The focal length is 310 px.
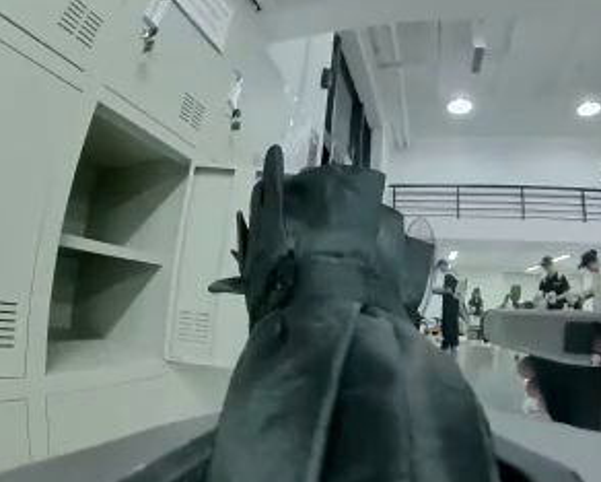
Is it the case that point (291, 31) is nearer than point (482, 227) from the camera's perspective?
Yes

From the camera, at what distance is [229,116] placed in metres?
0.76

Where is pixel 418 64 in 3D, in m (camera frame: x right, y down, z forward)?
(1.984, -3.051, 4.685)

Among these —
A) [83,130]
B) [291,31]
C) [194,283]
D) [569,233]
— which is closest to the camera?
[83,130]

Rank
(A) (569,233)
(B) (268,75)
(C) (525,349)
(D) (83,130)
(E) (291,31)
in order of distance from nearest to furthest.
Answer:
(C) (525,349) → (D) (83,130) → (B) (268,75) → (E) (291,31) → (A) (569,233)

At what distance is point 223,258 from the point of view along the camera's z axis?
0.63 meters

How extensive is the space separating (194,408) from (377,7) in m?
1.90

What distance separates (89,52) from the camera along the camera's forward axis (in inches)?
15.99

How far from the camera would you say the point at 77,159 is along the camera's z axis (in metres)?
0.42

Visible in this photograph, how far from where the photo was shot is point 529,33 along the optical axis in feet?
10.34

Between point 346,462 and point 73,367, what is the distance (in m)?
0.58

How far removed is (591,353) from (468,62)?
18.902ft

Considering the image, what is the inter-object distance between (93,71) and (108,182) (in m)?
0.45

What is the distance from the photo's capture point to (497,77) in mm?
4230

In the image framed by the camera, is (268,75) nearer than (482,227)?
Yes

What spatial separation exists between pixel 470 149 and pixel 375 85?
2672 millimetres

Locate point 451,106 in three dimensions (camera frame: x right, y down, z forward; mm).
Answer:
(2909, -2660, 5355)

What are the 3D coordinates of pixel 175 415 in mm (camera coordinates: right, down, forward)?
(-276, 376, 607)

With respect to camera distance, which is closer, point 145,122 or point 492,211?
point 145,122

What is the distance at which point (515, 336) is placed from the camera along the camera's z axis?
6.71 inches

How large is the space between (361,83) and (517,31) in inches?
102.98

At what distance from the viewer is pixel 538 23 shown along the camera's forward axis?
2.95 m

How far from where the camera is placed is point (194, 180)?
66.6 cm
